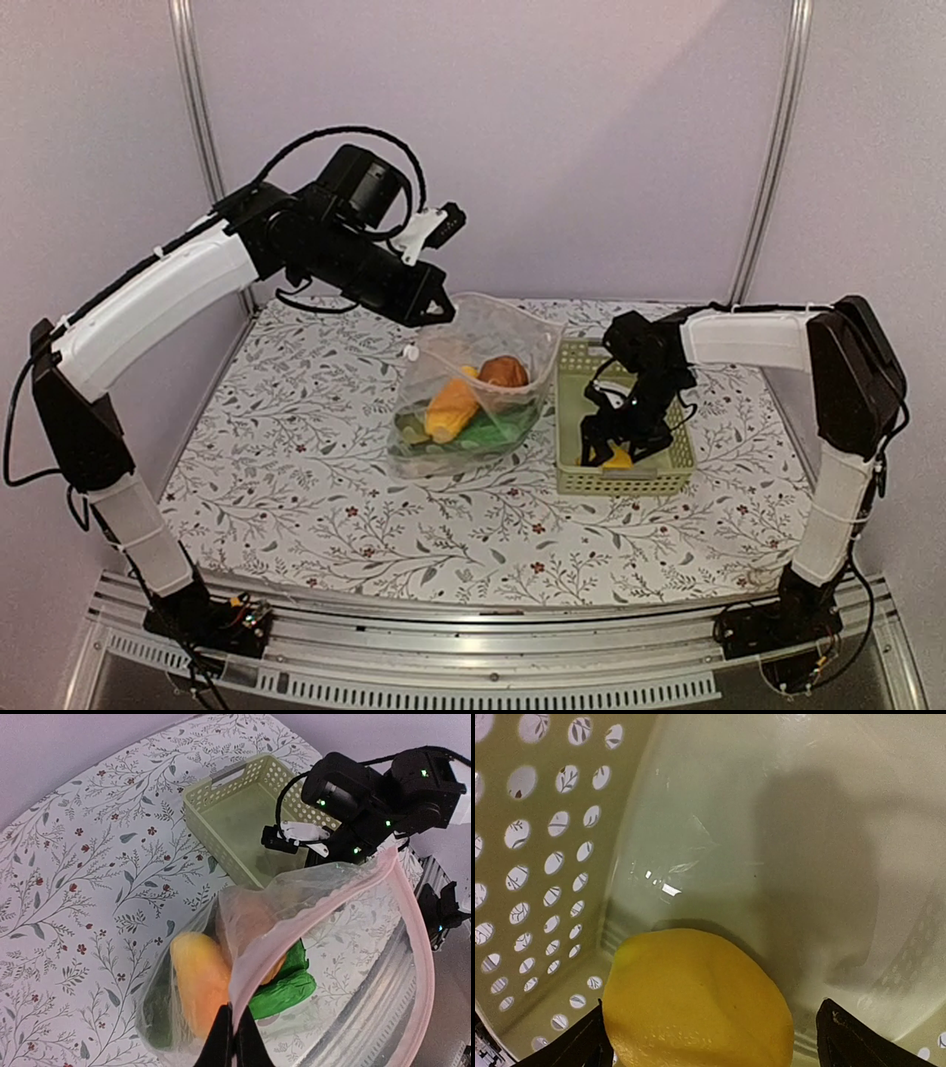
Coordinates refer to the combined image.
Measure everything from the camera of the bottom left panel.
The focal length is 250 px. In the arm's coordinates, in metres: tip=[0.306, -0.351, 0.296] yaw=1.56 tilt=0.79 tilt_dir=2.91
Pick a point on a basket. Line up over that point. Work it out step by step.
Basket: at (220, 795)
Spot straight below the gripper: (204, 990)
Offset right in the picture ≈ 0.034 m
Offset up in the picture ≈ 0.324 m
Picture right, in the arm's axes = (cos(yaw), sin(yaw)) = (cos(1.56), sin(1.56)) = (0.011, 1.000)
Picture up, in the arm's axes = (-sin(yaw), cos(yaw)) = (-1.000, 0.011)
Move = offset right × picture right + offset up × picture up = 0.034 × (0.011, 1.000) + 0.324 × (-1.000, 0.011) = (-0.324, 0.038) m
New position = tip + move = (0.306, -0.351) + (-0.324, 0.038) = (-0.018, -0.313) m
Distance to move = √((-0.324)² + 0.038²) = 0.326 m
Lined up before moving (within 0.02 m)? 0.326 ≥ 0.02, so no
